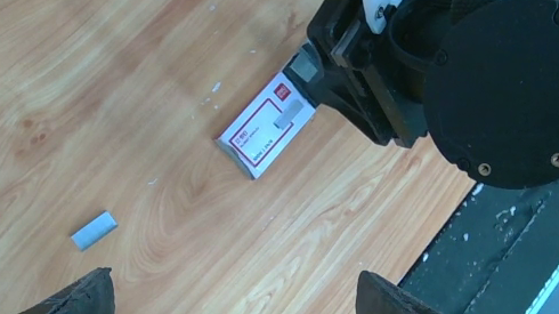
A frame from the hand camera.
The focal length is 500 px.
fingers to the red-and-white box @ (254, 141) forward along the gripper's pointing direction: 178 millimeters
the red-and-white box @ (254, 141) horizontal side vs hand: Right
